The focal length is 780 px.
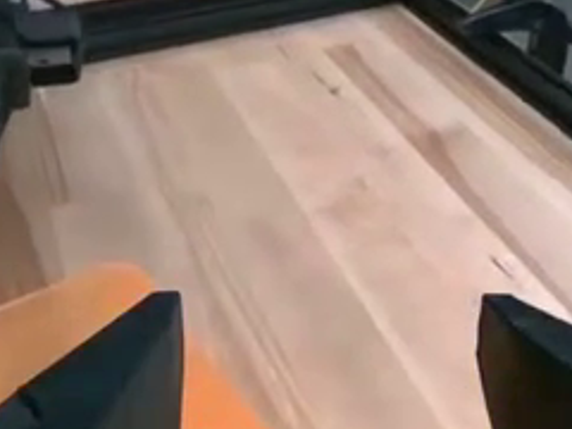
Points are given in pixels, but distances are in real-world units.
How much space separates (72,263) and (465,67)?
1.046 ft

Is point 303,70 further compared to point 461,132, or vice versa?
point 303,70

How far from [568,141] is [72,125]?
0.323 m

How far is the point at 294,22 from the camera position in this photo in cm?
64.0

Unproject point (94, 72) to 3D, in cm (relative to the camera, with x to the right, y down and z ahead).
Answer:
(-14.5, -10.8, 58.3)

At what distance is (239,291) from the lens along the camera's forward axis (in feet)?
1.276

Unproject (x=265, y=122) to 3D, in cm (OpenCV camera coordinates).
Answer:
(-1.3, -6.1, 51.5)

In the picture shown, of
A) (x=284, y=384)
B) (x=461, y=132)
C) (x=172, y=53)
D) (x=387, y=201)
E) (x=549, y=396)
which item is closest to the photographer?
(x=549, y=396)

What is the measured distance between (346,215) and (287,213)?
33 mm

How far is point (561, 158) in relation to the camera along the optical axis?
473 mm

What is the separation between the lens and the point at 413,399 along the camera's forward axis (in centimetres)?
33.5

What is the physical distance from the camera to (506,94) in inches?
21.12

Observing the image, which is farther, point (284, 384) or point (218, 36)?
point (218, 36)

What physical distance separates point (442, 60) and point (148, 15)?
233 mm

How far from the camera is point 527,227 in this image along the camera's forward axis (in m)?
0.423

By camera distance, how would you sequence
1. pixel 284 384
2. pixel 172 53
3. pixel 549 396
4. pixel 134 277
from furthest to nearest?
pixel 172 53 → pixel 284 384 → pixel 134 277 → pixel 549 396

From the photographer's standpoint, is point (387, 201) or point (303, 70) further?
point (303, 70)

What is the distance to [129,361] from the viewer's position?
0.083 m

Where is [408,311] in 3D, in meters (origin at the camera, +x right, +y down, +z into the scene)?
(0.059, 0.046, 0.376)

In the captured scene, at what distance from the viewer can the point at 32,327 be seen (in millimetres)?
298

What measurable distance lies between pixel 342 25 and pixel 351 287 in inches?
12.24

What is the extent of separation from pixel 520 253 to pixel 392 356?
10.0 cm

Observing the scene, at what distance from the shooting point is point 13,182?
471 mm
